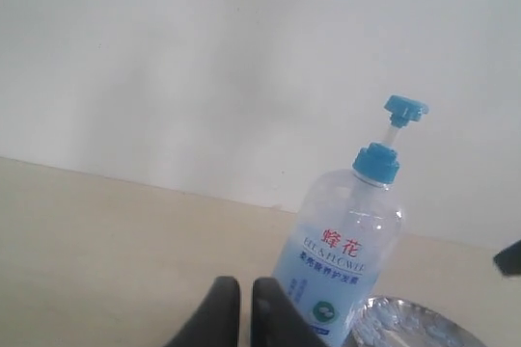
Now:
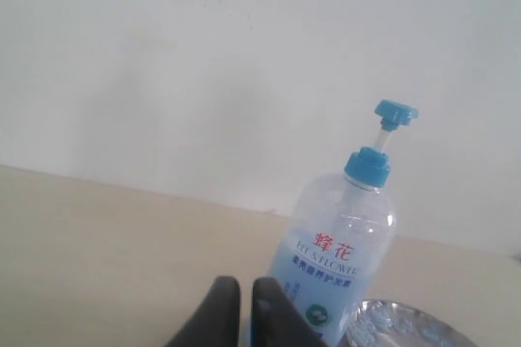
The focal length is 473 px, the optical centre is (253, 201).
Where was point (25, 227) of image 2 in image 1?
[33, 220]
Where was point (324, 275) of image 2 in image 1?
[332, 271]
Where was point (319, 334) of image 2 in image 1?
[326, 331]
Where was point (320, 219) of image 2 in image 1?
[328, 215]
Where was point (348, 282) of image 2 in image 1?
[356, 279]
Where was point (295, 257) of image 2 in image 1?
[303, 254]
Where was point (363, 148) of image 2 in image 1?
[372, 144]
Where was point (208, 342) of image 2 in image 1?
on the gripper
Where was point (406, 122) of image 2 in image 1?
[416, 118]
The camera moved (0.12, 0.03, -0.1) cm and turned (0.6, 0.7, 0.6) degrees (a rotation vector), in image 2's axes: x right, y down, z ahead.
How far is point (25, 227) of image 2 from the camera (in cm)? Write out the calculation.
Same point in image 1: (33, 220)
Lens distortion: small
With the camera's turn undone = (33, 220) rotated by (-0.6, -0.7, -0.6) degrees = (26, 227)
Disparity in x = 26 - 25 = 1 px, too small to triangulate
Depth: about 50.4 cm
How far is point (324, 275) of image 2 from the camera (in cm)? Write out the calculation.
Same point in image 1: (332, 271)
Lens distortion: small
With the camera's turn undone = (332, 271) rotated by (-0.6, -0.7, -0.6) degrees = (327, 275)
Disparity in x = 327 - 324 = 3 px, too small to triangulate
Depth: about 37.5 cm
